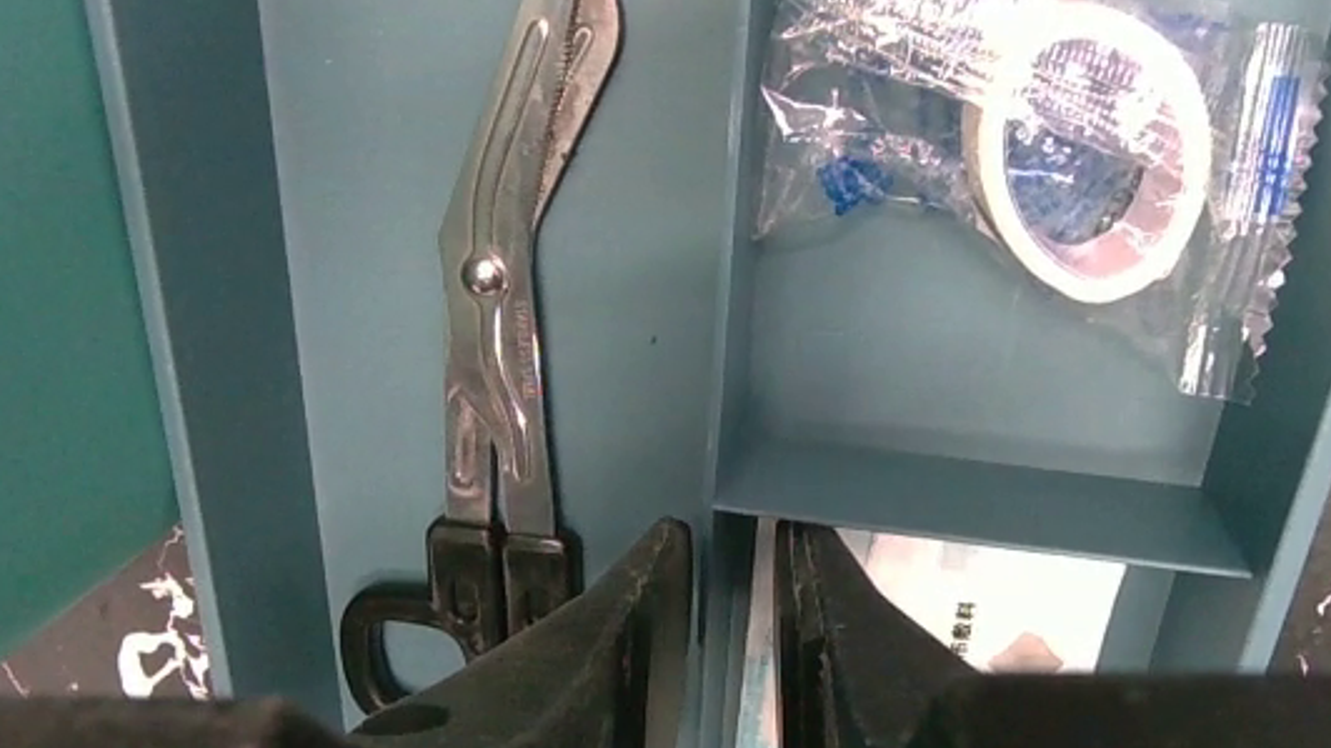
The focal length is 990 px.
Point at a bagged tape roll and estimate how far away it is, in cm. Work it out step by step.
Location: (1119, 78)
Opposite edges: (1041, 281), (1135, 17)
Size in the image = sqrt((1135 - 1041)^2 + (281 - 17)^2) = 280 px
Physical size: about 3.2 cm
Depth = focal length * physical size / size in the image = 990 * 3.2 / 280 = 11.3 cm
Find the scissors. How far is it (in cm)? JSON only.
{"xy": [501, 564], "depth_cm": 16.7}
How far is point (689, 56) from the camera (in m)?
0.134
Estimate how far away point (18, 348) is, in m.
0.111
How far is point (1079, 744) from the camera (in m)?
0.033
